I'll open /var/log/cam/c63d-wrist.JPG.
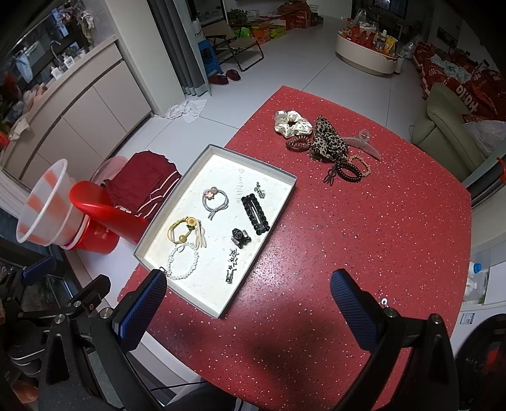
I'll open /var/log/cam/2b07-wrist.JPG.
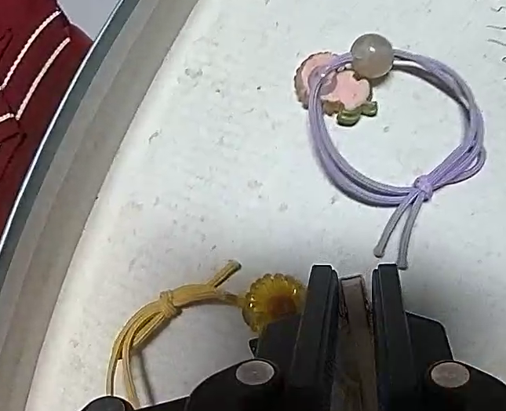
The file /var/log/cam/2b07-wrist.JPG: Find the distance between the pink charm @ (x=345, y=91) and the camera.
138 mm
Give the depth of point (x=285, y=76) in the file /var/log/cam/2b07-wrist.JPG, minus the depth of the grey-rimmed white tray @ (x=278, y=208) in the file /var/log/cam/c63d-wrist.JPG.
-221 mm
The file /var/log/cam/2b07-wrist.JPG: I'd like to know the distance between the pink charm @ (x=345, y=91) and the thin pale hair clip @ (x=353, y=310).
64 mm
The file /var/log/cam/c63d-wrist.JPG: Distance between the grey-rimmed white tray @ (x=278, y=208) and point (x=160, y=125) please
1428 mm
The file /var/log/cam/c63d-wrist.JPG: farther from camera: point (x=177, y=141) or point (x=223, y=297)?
Point (x=177, y=141)
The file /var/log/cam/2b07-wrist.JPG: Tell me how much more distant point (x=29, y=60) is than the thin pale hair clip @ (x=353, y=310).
329 mm
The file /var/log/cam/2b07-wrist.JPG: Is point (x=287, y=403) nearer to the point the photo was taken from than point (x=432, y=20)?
Yes
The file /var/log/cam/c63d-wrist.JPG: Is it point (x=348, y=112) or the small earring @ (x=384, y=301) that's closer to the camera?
The small earring @ (x=384, y=301)
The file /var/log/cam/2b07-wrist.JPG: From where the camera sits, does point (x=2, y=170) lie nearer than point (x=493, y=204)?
No
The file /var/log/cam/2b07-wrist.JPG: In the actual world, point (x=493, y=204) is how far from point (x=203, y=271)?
87 mm
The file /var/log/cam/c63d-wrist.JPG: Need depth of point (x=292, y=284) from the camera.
318 mm
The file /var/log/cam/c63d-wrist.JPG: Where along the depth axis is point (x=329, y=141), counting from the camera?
380 mm
